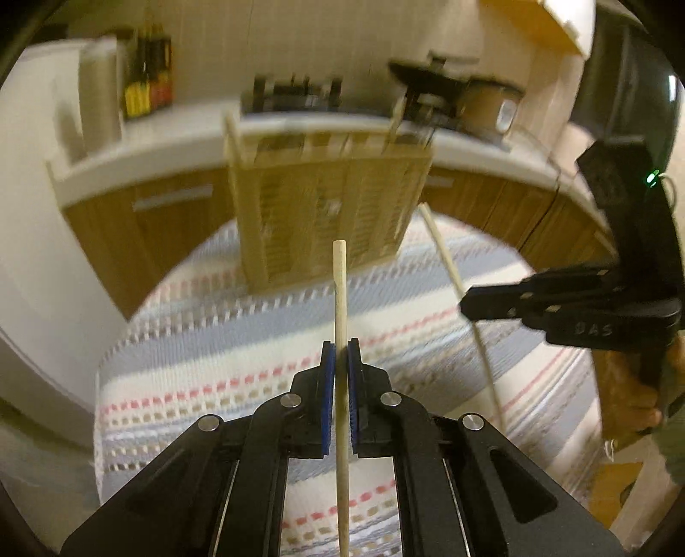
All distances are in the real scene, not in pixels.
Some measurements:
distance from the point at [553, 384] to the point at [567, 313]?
230 mm
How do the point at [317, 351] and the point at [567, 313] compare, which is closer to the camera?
The point at [567, 313]
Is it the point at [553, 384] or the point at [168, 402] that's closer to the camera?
The point at [168, 402]
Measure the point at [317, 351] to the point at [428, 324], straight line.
119 mm
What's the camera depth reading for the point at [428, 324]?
265 mm
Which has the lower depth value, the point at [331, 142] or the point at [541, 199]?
The point at [331, 142]
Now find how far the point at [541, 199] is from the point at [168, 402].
1068 mm
